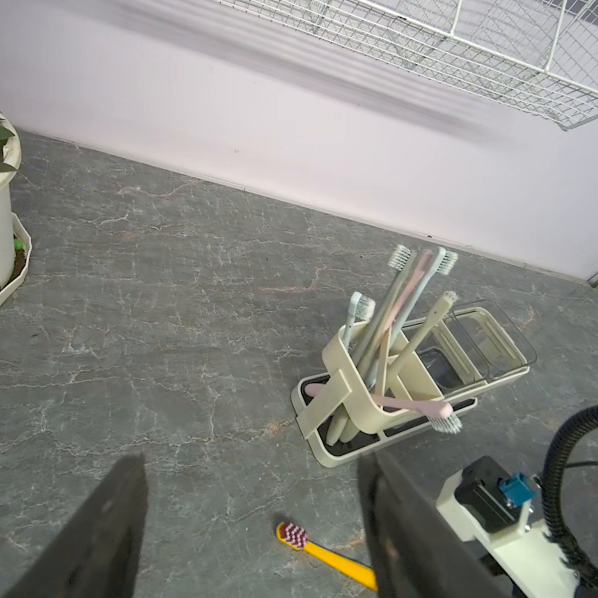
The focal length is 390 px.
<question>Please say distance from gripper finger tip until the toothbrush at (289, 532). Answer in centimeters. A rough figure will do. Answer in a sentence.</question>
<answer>Measured from the fingertips, the toothbrush at (289, 532) is 29 cm away.</answer>
